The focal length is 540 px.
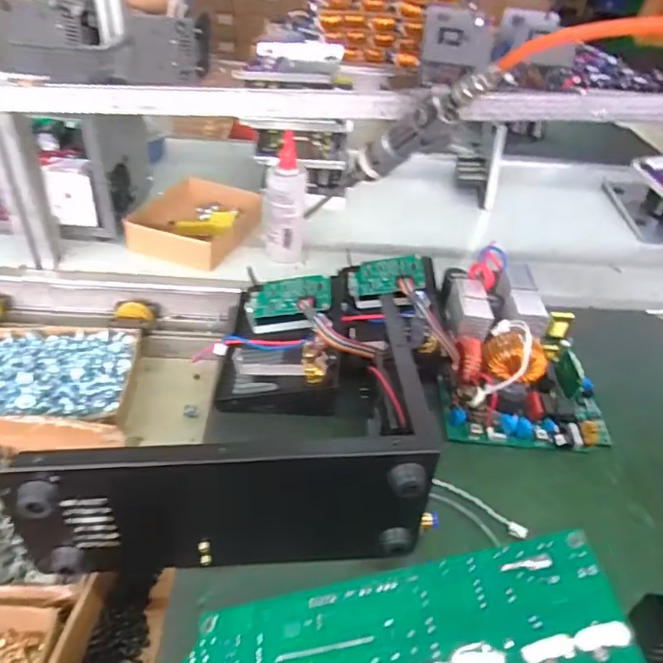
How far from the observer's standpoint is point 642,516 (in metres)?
0.487

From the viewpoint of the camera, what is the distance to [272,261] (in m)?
0.760

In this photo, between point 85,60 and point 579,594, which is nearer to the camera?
point 579,594

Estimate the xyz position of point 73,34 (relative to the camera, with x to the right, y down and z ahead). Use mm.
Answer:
(-634, -731, 1329)

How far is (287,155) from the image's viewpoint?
2.285 feet

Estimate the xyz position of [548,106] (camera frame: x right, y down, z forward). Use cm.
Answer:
(22.4, -23.2, 55.6)

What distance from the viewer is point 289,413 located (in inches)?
21.31

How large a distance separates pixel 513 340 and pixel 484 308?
0.164 feet

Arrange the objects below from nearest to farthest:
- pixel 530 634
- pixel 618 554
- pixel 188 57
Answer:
pixel 530 634 → pixel 618 554 → pixel 188 57

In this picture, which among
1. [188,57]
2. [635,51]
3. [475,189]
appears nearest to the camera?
[475,189]

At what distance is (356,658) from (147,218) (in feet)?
2.245

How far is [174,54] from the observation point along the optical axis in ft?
4.406

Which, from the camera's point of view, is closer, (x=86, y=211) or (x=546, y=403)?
(x=546, y=403)

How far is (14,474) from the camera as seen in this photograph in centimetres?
34.0

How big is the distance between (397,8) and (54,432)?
151.7 cm

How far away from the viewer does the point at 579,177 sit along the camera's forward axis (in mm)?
1104

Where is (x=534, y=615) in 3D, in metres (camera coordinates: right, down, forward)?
(0.100, 0.140, 0.266)

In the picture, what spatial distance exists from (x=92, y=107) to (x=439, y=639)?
1.862ft

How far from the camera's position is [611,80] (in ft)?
5.765

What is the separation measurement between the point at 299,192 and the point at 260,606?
53.3cm

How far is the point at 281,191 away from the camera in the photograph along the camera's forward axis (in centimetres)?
70.9

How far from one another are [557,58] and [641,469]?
4.037 ft

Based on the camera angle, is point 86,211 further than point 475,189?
No
